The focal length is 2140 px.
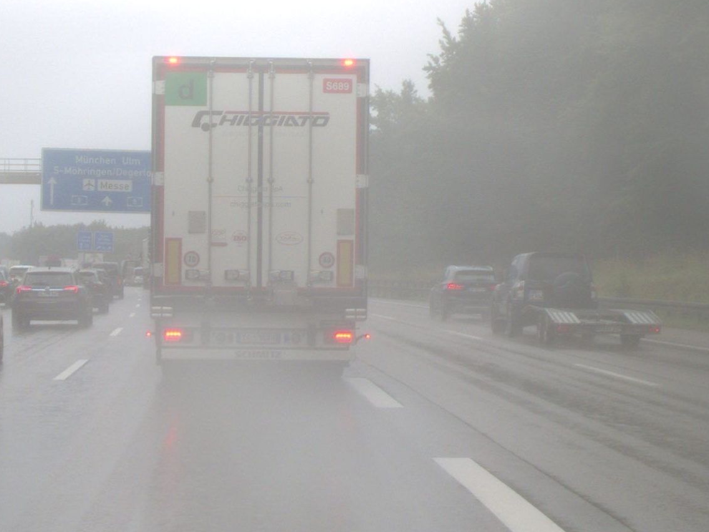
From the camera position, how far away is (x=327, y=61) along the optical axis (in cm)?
2529

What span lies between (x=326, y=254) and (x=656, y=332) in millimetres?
15844

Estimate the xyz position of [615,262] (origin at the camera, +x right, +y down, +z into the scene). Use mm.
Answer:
(4848, -69, 39943)

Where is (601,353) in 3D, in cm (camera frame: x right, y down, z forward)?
(457, 161, 3984)

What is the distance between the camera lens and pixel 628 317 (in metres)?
40.2

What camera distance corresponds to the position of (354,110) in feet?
83.1

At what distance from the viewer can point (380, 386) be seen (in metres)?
25.3

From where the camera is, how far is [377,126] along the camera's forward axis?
25380mm

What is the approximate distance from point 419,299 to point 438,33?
3.11 m

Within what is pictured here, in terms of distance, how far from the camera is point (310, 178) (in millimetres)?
25336

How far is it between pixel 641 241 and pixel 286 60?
624 inches

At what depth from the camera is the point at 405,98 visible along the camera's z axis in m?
25.3

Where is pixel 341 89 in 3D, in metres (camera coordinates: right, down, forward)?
(-0.15, -2.07, 25.34)

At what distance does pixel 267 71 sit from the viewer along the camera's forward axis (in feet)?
82.4

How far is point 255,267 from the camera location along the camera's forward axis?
25.3m
